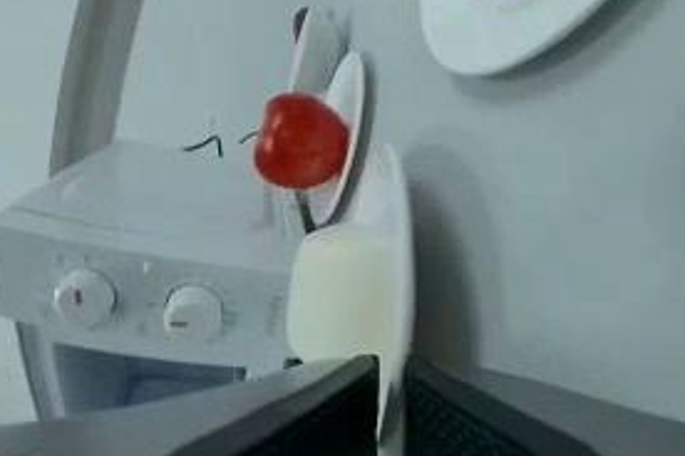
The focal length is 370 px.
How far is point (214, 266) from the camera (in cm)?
23.7
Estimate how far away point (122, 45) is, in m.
1.081
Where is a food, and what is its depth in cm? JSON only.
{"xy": [299, 149], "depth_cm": 28.4}
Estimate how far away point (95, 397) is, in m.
0.395
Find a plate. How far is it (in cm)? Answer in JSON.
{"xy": [343, 97], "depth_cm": 33.1}
